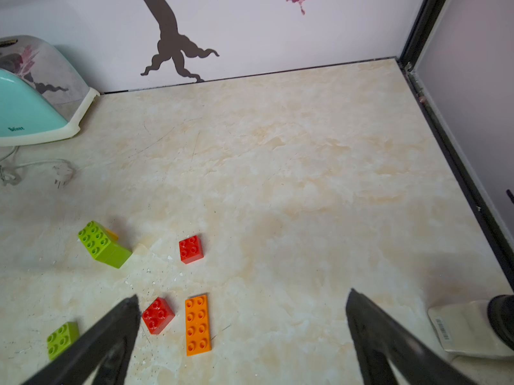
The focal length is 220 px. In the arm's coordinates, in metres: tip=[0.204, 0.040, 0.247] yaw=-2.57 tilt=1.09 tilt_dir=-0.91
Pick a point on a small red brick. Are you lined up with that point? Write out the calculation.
Small red brick: at (158, 314)
Spot straight below the gripper: (274, 336)
Error right in the image ≈ -0.158 m
Error up in the image ≈ 0.023 m
Image right, in the arm's axes = (cos(yaw), sin(yaw)) = (cos(-2.57), sin(-2.57)) = (-0.841, -0.541)
Image up, in the arm's axes = (-sin(yaw), cos(yaw)) = (0.541, -0.841)
Move = error right × image right + error up × image up = -0.158 × (-0.841, -0.541) + 0.023 × (0.541, -0.841) = (0.145, 0.066) m
Target = tip + move = (0.204, 0.040) + (0.145, 0.066) = (0.349, 0.106) m
Length of the move = √(0.145² + 0.066²) = 0.159 m
Lined up (within 0.02 m)? 0.159 ≥ 0.02, so no
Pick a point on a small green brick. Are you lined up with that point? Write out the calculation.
Small green brick: at (64, 336)
Spot straight below the gripper: (274, 336)
Error right in the image ≈ -0.303 m
Error up in the image ≈ 0.000 m
Image right, in the arm's axes = (cos(yaw), sin(yaw)) = (cos(-2.57), sin(-2.57)) = (-0.841, -0.541)
Image up, in the arm's axes = (-sin(yaw), cos(yaw)) = (0.541, -0.841)
Move = error right × image right + error up × image up = -0.303 × (-0.841, -0.541) + 0.000 × (0.541, -0.841) = (0.255, 0.164) m
Target = tip + move = (0.204, 0.040) + (0.255, 0.164) = (0.459, 0.204) m
Length of the move = √(0.255² + 0.164²) = 0.303 m
Lined up (within 0.02 m)? 0.303 ≥ 0.02, so no
